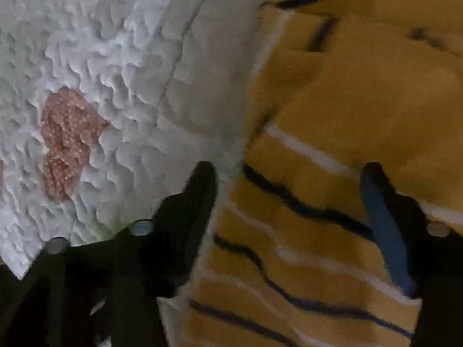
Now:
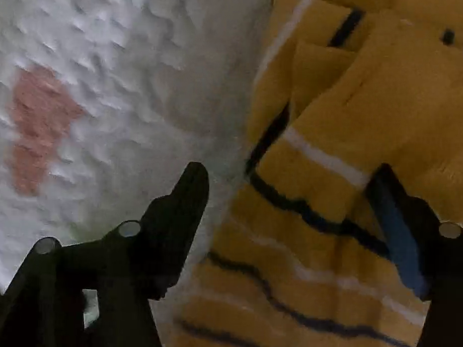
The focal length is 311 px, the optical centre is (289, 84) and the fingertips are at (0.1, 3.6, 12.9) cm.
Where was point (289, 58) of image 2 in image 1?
[275, 65]
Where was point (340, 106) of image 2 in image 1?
[323, 105]
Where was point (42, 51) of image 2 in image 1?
[69, 75]
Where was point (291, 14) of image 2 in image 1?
[274, 28]
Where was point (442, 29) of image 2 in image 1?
[415, 27]
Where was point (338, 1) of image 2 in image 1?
[316, 12]
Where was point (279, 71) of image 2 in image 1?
[269, 78]
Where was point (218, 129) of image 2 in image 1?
[225, 132]
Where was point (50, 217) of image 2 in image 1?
[79, 219]
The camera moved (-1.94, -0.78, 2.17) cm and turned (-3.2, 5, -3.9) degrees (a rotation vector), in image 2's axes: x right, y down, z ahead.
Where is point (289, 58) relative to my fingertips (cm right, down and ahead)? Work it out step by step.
Match in image 1: (275, 65)
Lens distortion: small
With the camera's turn undone = (275, 65) rotated by (3.2, -5, 3.9) degrees = (249, 45)
Parallax in x = 249 − 289 = -40 px
Pixels from centre = 249 − 289 = -40 px
Depth = (focal length × move right − pixels from centre × move ahead) ÷ parallax = (311 × (-1.94) − (-40) × 2.17) ÷ (-40) = (-603.34 − (-86.8)) ÷ (-40) = -516.54 ÷ (-40) = 12.9 cm
Right of the camera = (x − centre x) × depth ÷ focal length = (289 − 289) × 12.9 ÷ 311 = 0.0 cm
Down from the camera = (y − centre y) × depth ÷ focal length = (58 − 84) × 12.9 ÷ 311 = -1.1 cm
Offset = (right, down, depth) − fingertips = (0.0, -1.1, 12.9) − (0.1, 3.6, 12.9) = (-0.1, -4.7, 0.0) cm
Would the fingertips close on that exact spot? no
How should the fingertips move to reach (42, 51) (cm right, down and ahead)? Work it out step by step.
Match in image 1: (69, 75)
Lens distortion: too large to triangulate
Depth by eye ≈ 17.6 cm
Right of the camera ≈ -18.4 cm
Down from the camera ≈ -2.5 cm
Offset = (right, down, depth) − fingertips = (-18.4, -2.5, 17.6) − (0.1, 3.6, 12.9) = (-18.5, -6.1, 4.7) cm
Would the fingertips close on that exact spot? no
